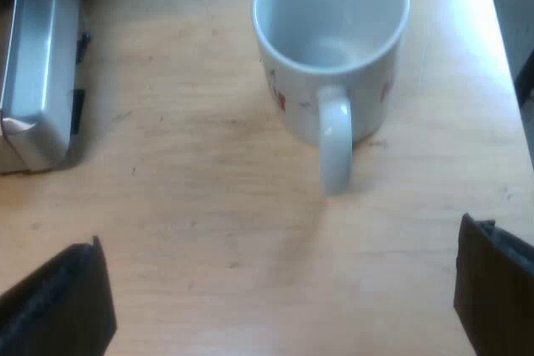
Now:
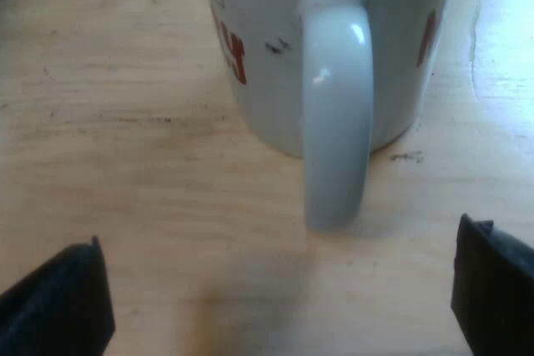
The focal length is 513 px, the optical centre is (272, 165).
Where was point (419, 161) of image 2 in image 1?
[385, 147]
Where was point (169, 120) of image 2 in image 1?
[235, 121]
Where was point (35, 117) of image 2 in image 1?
[151, 120]
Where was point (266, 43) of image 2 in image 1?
[299, 102]
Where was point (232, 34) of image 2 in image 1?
[278, 92]
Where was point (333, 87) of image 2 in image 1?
[333, 138]
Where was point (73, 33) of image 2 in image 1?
[163, 58]
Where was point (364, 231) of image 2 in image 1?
[353, 190]
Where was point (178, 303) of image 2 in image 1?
[253, 231]
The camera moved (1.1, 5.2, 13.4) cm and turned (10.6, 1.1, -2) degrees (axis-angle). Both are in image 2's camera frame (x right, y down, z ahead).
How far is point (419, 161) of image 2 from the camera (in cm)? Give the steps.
In image 1: (385, 147)
Lens distortion: small
Corrected for the turn = (385, 147) rotated by (-10.6, -1.1, 2) degrees = (375, 246)
Parallax in y = 246 - 161 = 85 px
Pixels from centre = 246 - 165 = 81 px
Depth = (focal length * move down - pixels from centre * move ahead) / parallax = (513 * 5.2 - 81 * 13.4) / 85 = (2667.6 - 1085.4) / 85 = 1582.2 / 85 = 18.6 cm
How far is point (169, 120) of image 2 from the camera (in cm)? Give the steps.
In image 1: (235, 121)
Lens distortion: small
Corrected for the turn = (235, 121) rotated by (-10.6, -1.1, 2) degrees = (225, 215)
Parallax in y = 215 - 120 = 95 px
Pixels from centre = 215 - 165 = 50 px
Depth = (focal length * move down - pixels from centre * move ahead) / parallax = (513 * 5.2 - 50 * 13.4) / 95 = (2667.6 - 670) / 95 = 1997.6 / 95 = 21.0 cm
